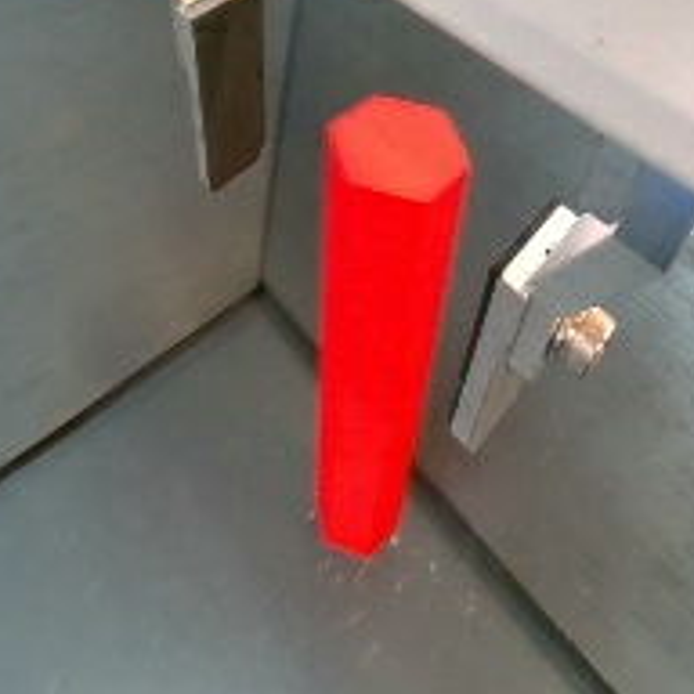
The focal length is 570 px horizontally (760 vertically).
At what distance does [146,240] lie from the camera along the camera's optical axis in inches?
11.85

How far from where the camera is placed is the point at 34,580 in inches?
9.51

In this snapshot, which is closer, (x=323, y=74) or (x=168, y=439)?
(x=168, y=439)

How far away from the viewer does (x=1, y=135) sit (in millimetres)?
264

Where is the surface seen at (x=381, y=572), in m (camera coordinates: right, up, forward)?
(0.016, -0.077, 0.257)

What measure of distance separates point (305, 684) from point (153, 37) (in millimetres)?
258

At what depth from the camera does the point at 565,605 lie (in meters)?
0.237

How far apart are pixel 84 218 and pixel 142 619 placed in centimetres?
15.4

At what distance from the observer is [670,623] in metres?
0.220

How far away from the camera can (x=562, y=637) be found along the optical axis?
0.246m

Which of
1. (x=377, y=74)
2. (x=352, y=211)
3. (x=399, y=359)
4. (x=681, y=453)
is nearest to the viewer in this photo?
(x=352, y=211)

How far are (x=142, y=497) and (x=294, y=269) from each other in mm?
127

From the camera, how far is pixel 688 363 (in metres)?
0.229

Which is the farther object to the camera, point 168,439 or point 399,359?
point 168,439

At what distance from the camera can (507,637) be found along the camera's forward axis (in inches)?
9.66

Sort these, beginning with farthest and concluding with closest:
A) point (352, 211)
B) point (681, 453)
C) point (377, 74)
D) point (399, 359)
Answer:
point (377, 74) → point (681, 453) → point (399, 359) → point (352, 211)

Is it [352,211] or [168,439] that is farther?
[168,439]

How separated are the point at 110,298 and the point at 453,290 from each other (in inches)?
6.92

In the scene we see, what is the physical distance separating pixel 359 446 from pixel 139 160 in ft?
0.579

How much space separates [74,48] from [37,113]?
0.032 metres

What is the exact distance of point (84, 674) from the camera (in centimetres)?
22.3

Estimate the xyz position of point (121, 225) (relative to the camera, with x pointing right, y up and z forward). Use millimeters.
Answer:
(-120, 48, 294)

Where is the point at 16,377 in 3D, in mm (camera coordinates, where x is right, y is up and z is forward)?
(-163, -11, 266)
